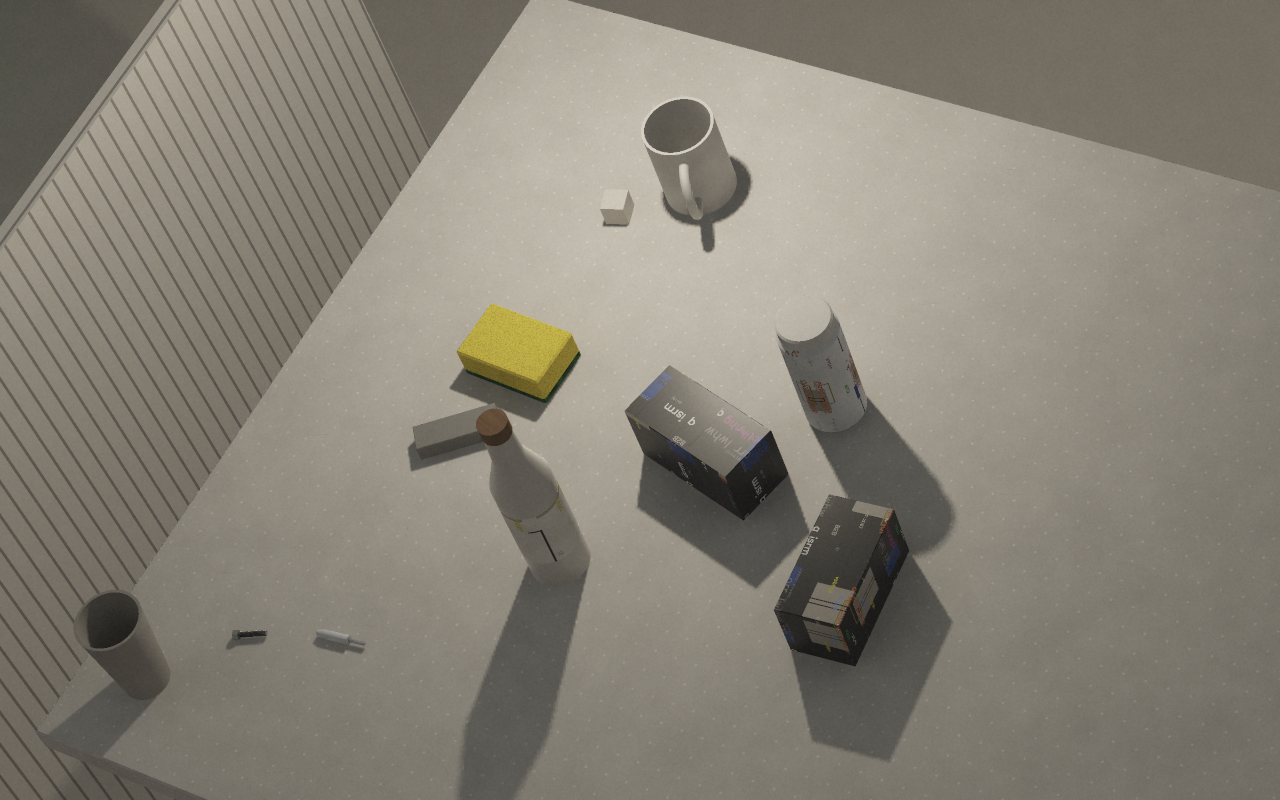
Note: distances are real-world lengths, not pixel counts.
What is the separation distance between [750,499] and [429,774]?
39.8cm

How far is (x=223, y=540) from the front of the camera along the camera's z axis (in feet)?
12.636

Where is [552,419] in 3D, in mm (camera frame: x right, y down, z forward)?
(-86, 19, 3833)

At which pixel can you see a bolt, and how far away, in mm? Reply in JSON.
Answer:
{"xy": [239, 634], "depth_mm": 3770}

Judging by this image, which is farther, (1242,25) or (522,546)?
(1242,25)

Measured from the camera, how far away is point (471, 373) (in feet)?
12.757

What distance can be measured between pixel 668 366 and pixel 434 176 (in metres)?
0.448

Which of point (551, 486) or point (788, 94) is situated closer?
point (551, 486)

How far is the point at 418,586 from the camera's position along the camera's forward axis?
12.326 ft

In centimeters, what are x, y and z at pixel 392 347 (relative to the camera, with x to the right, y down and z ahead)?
(-24.9, -5.3, 394.0)

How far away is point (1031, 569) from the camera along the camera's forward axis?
358.8 cm

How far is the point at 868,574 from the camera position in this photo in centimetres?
355.7

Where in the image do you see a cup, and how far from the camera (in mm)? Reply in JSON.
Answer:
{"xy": [123, 643], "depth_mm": 3673}

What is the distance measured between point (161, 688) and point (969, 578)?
2.583 feet

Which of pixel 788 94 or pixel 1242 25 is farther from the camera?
pixel 1242 25

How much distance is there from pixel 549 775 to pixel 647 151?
2.192 ft

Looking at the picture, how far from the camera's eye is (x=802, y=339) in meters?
3.621

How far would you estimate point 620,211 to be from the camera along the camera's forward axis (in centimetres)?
393.8

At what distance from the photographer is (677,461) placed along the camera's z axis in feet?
12.195
